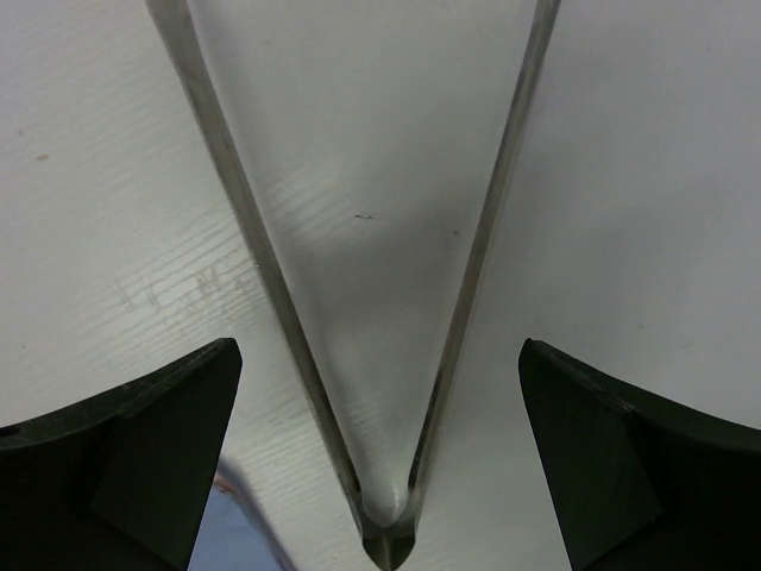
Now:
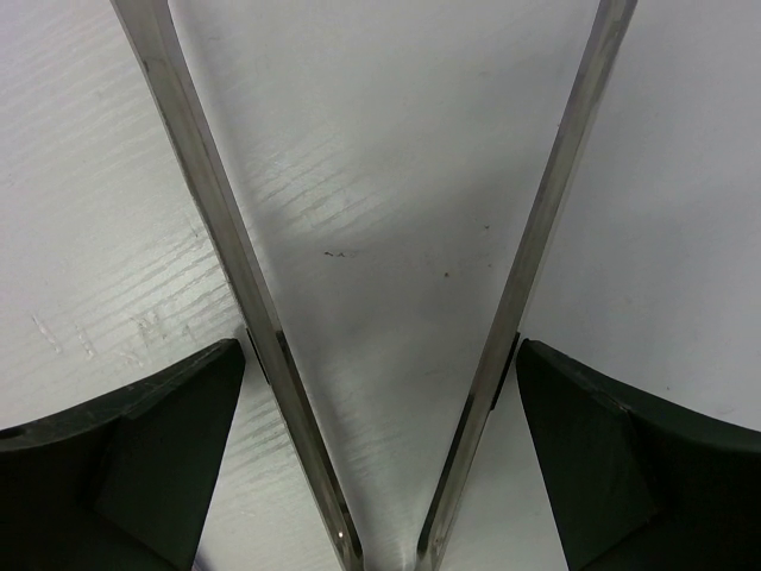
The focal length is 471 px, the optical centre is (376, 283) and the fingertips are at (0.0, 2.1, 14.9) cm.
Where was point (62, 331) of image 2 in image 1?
[131, 287]
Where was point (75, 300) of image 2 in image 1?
[144, 260]
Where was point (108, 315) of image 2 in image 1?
[172, 273]
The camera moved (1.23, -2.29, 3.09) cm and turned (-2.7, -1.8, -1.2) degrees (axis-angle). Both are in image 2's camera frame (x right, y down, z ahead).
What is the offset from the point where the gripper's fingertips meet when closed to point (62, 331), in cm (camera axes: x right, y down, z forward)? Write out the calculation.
In image 1: (131, 287)
Lens distortion: small
Corrected for the turn = (131, 287) rotated by (2.7, 1.8, 1.2) degrees = (149, 260)
Disparity in x = 149 − 62 = 87 px
Pixels from centre = 149 − 376 = -227 px
Depth = (focal length × move right − pixels from centre × move ahead) ÷ disparity = (471 × 1.23 − (-227) × 3.09) ÷ 87 = (579.33 − (-701.43)) ÷ 87 = 1280.76 ÷ 87 = 14.7 cm
Right of the camera ≈ -10.0 cm
Down from the camera ≈ 1.5 cm
Offset = (right, down, depth) − fingertips = (-10.0, 1.5, 14.7) − (0.0, 2.1, 14.9) = (-10.0, -0.6, -0.2) cm
Would closing now pinch that exact spot? no
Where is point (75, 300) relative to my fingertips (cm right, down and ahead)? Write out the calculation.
In image 1: (144, 260)
Lens distortion: small
Corrected for the turn = (144, 260) rotated by (2.7, 1.8, 1.2) degrees = (162, 234)
Disparity in x = 162 − 75 = 87 px
Pixels from centre = 162 − 376 = -214 px
Depth = (focal length × move right − pixels from centre × move ahead) ÷ disparity = (471 × 1.23 − (-214) × 3.09) ÷ 87 = (579.33 − (-661.26)) ÷ 87 = 1240.59 ÷ 87 = 14.3 cm
Right of the camera ≈ -9.3 cm
Down from the camera ≈ 0.5 cm
Offset = (right, down, depth) − fingertips = (-9.3, 0.5, 14.3) − (0.0, 2.1, 14.9) = (-9.3, -1.6, -0.6) cm
Would closing now pinch that exact spot? no
